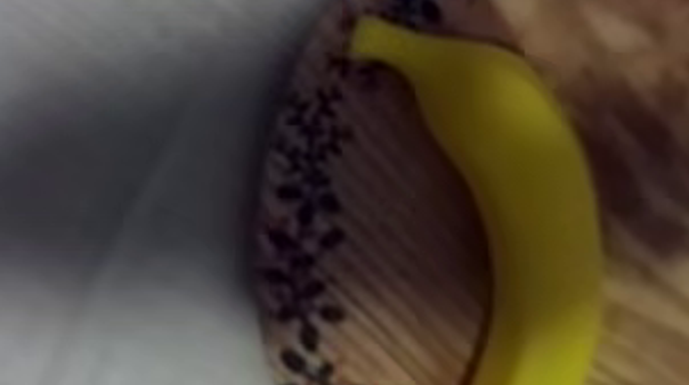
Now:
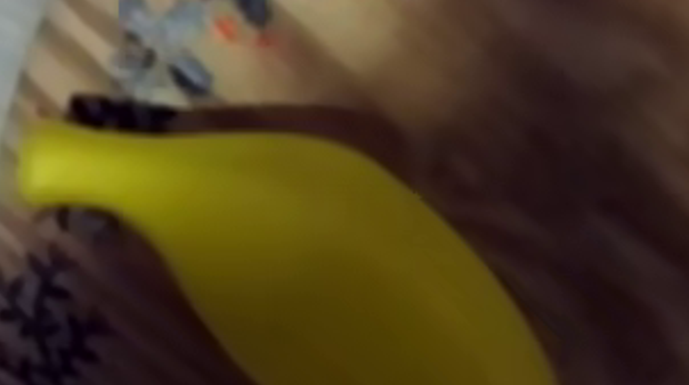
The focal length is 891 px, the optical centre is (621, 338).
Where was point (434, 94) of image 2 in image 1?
[544, 42]
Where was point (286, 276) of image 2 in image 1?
[488, 106]
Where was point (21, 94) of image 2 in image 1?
[336, 1]
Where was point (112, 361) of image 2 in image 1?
[350, 155]
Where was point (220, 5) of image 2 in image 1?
out of view
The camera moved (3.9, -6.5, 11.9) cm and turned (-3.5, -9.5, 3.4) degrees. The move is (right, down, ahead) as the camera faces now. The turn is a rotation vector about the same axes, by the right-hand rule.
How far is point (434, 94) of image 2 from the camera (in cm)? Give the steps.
In image 1: (544, 42)
Lens distortion: too large to triangulate
Depth by eye ≈ 12.1 cm
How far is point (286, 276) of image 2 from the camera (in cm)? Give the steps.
In image 1: (488, 106)
Lens distortion: too large to triangulate
Depth by eye ≈ 10.2 cm
